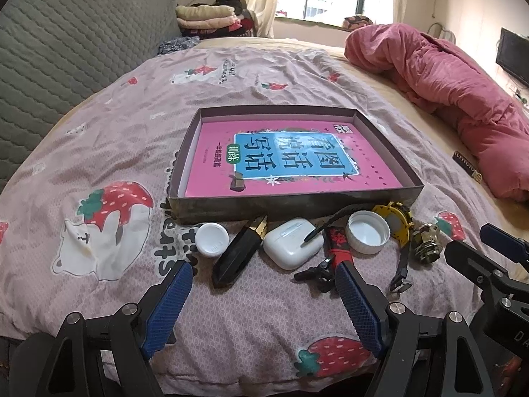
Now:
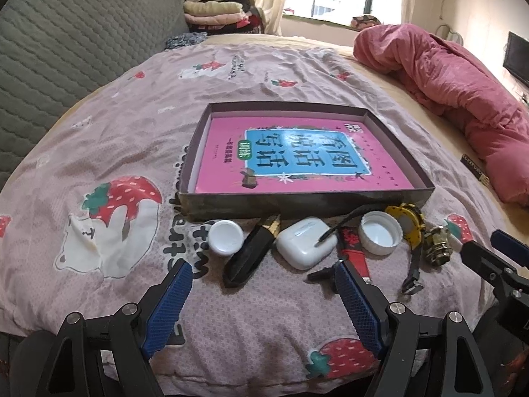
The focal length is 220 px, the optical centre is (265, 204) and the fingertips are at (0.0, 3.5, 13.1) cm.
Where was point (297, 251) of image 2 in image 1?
[284, 251]
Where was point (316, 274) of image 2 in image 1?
[303, 274]
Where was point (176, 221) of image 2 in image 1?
[166, 225]
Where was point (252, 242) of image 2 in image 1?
[239, 244]
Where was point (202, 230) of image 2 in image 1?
[191, 233]
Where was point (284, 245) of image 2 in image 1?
[270, 246]
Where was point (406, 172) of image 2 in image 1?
[395, 171]
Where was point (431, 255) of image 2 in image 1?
[420, 253]
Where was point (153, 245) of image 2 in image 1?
[145, 248]
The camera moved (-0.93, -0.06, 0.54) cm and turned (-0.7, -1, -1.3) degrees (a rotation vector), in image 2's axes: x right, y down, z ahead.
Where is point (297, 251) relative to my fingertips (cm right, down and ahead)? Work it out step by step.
In image 1: (284, 251)
Lens distortion: too large to triangulate
Depth: about 19.0 cm
Right of the camera = (x - centre x) * depth / focal length = (297 - 265) * 19.0 / 220 = 2.8 cm
Down from the camera = (y - centre y) * depth / focal length = (251 - 204) * 19.0 / 220 = 4.1 cm
From the fingertips = (right, down, depth) - fingertips = (2.8, 4.1, 19.0) - (0.0, 3.5, 13.1) = (2.8, 0.6, 5.9) cm
Between the fingers? no
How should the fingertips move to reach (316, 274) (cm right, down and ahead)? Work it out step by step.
In image 1: (303, 274)
Lens distortion: too large to triangulate
Depth: about 18.2 cm
Right of the camera: about 4.4 cm
Down from the camera: about 6.1 cm
From the fingertips = (right, down, depth) - fingertips = (4.4, 6.1, 18.2) - (0.0, 3.5, 13.1) = (4.4, 2.6, 5.1) cm
Between the fingers? no
